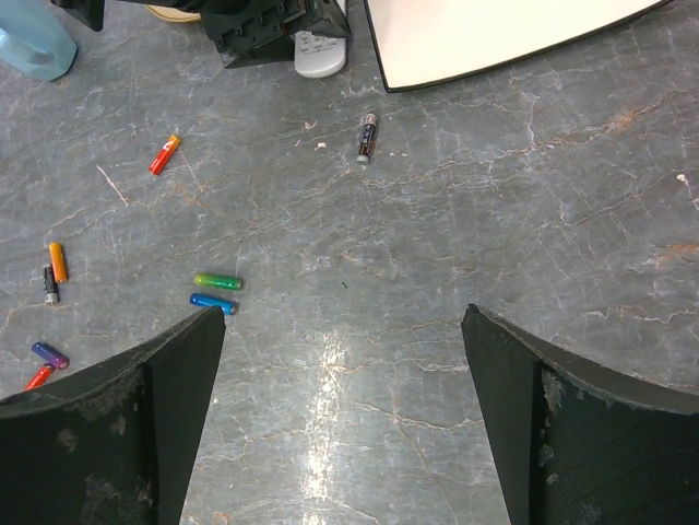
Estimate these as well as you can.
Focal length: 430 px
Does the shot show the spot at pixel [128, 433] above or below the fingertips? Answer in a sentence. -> The spot at pixel [128, 433] appears below the fingertips in the shot.
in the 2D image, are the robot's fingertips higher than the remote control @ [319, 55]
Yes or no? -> No.
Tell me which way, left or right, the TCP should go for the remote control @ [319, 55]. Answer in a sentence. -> To center on the remote control @ [319, 55], the arm must translate left.
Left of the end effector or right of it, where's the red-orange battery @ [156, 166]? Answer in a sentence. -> To center on the red-orange battery @ [156, 166], the arm must translate left.
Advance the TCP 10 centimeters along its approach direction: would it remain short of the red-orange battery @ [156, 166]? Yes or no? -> Yes
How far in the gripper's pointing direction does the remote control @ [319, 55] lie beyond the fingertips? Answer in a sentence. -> Moving straight along its axis, the tool tip reaches the level of the remote control @ [319, 55] after 0.292 meters.
